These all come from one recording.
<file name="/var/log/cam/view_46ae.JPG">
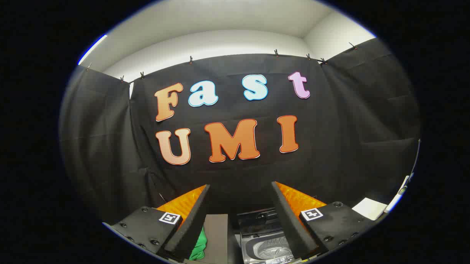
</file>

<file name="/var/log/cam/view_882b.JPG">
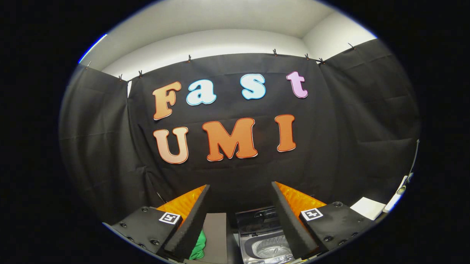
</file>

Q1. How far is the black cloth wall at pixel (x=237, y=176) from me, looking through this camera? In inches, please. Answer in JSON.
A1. {"estimate_in": 36.9}

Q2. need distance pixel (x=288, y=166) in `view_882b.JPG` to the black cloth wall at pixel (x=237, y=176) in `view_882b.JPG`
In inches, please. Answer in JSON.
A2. {"estimate_in": 16.9}

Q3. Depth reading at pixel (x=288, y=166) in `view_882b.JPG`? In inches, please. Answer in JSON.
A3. {"estimate_in": 36.6}

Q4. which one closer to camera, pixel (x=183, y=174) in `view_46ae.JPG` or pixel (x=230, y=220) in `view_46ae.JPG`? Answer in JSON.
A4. {"estimate": "pixel (x=230, y=220) in `view_46ae.JPG`"}

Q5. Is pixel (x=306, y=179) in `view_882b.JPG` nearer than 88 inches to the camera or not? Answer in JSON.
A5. {"estimate": true}

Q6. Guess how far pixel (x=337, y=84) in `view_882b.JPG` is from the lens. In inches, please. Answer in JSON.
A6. {"estimate_in": 31.8}

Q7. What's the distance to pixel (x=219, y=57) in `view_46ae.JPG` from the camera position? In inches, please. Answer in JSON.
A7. {"estimate_in": 38.6}

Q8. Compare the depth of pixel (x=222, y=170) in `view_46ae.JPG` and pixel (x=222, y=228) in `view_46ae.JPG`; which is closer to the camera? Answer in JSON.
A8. {"estimate": "pixel (x=222, y=228) in `view_46ae.JPG`"}

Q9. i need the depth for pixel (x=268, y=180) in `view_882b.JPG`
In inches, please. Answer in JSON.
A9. {"estimate_in": 36.6}

